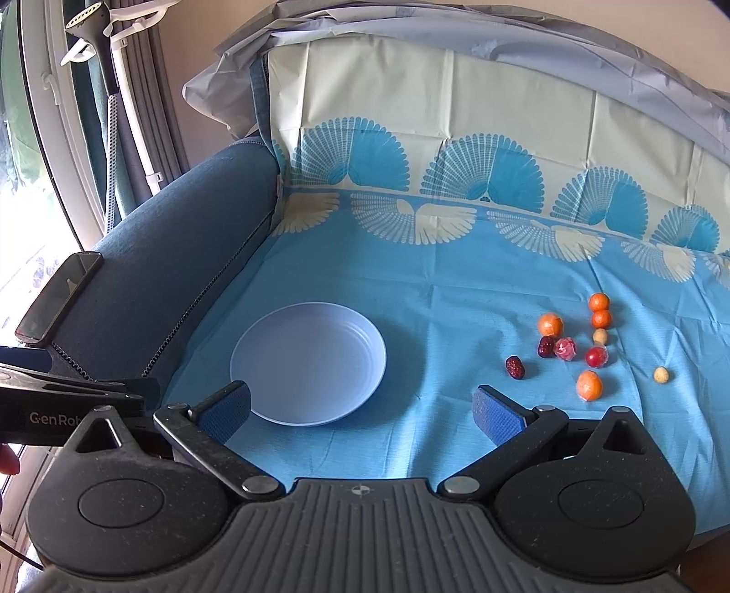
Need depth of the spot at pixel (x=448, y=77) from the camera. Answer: About 21.8 in.
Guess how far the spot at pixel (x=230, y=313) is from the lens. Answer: About 19.5 in.
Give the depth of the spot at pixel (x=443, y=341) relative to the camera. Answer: About 17.8 in.
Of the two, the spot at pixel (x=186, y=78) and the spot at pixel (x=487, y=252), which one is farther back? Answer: The spot at pixel (x=186, y=78).
